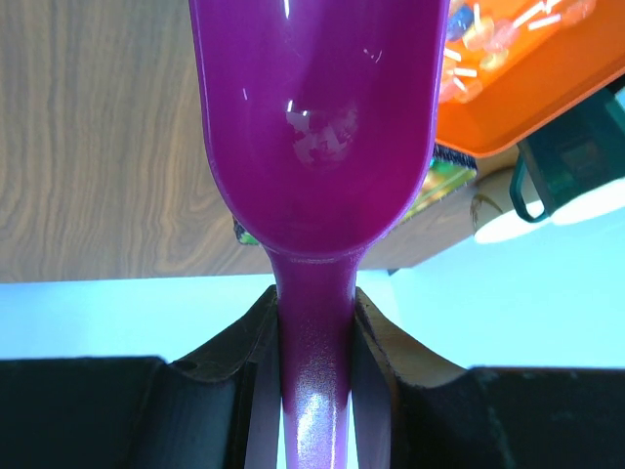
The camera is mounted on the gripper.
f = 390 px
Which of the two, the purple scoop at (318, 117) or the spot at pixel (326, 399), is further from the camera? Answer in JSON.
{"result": "spot at pixel (326, 399)"}
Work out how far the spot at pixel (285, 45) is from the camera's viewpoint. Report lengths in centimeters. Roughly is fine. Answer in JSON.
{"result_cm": 9}
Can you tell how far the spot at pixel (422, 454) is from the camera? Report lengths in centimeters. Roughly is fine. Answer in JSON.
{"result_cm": 5}
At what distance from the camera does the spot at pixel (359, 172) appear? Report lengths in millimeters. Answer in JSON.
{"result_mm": 96}
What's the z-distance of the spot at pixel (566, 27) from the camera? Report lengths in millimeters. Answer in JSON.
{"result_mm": 270}
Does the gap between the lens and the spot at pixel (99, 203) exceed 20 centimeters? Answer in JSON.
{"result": true}
